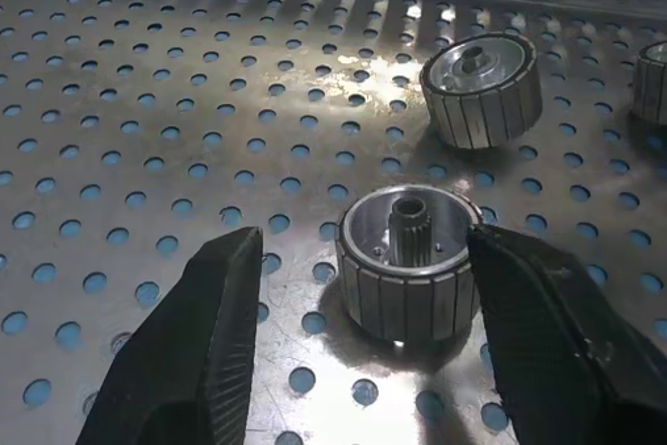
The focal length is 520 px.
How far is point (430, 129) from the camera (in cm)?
17.8
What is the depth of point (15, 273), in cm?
13.9
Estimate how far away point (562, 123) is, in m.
0.180
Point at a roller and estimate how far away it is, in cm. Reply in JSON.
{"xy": [408, 274], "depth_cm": 11.2}
